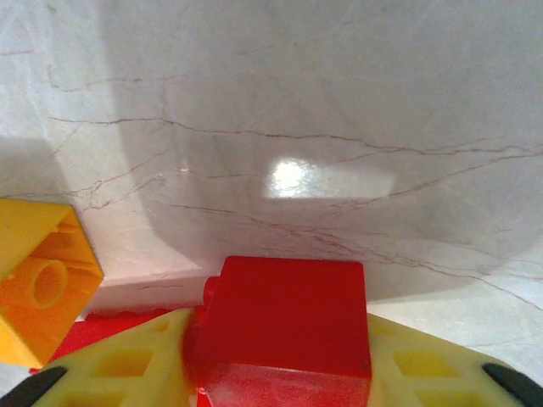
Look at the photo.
The direct distance between the point at (225,276) and the orange brick at (42,284) works out to 0.050 meters.
The direct distance between the point at (482,318) and the red brick at (288,314) works out to 0.061 meters.
The direct distance between the point at (336,84) and the point at (366,369) works out to 0.056 meters.
The direct distance between the point at (350,103) and the point at (174,359) works out to 0.062 meters.
The red brick at (288,314) appears at a camera distance of 0.079 meters.
